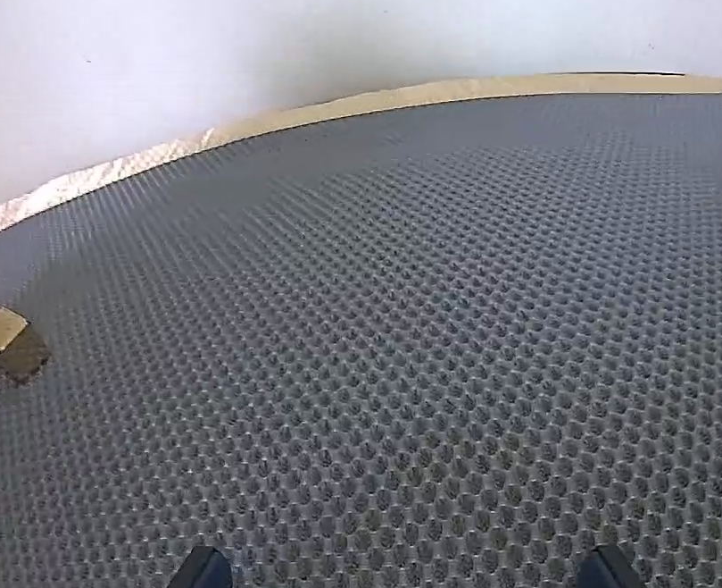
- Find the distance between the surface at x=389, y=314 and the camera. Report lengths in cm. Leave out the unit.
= 20.3
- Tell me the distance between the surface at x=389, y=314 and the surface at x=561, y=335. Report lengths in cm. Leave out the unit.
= 6.3
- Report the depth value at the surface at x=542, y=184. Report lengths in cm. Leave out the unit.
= 25.7
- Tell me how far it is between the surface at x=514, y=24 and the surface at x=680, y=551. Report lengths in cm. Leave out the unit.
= 43.2
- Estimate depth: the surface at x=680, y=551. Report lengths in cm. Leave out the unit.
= 11.2
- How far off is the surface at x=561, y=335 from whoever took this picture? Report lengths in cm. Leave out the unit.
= 17.9
